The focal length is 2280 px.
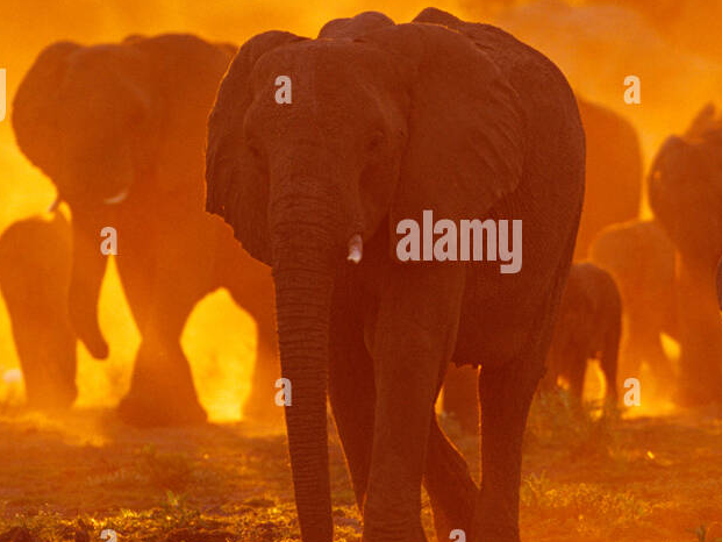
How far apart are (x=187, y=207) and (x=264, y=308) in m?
1.15

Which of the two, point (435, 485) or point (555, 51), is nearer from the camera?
point (435, 485)

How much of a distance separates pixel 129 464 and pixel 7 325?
11194 millimetres

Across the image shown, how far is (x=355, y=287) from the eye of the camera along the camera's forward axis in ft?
36.2

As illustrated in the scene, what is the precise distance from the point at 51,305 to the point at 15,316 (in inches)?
14.4

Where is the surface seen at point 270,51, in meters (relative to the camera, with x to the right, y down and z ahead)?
(-0.42, -1.02, 10.66)

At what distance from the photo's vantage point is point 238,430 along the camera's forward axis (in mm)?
19486

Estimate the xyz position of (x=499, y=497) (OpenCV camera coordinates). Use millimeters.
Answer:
(703, 1150, 11562)

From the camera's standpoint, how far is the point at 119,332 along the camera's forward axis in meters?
27.5

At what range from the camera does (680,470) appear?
1618 centimetres

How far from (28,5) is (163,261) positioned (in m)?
43.2

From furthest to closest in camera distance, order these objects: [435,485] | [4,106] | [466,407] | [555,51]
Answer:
[4,106]
[555,51]
[466,407]
[435,485]

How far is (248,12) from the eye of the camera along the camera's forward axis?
69555 millimetres

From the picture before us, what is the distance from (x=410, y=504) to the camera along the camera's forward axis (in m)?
10.8

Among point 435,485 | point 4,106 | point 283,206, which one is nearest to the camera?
point 283,206

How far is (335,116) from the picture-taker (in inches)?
403

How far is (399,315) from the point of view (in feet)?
35.0

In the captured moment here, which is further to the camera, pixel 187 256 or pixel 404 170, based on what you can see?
pixel 187 256

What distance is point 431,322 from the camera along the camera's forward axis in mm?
10673

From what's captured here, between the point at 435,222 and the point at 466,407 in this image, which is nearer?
the point at 435,222

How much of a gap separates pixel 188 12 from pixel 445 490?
56916mm

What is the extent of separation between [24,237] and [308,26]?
5362 cm

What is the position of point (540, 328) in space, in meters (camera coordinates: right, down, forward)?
(0.94, 0.30, 11.91)
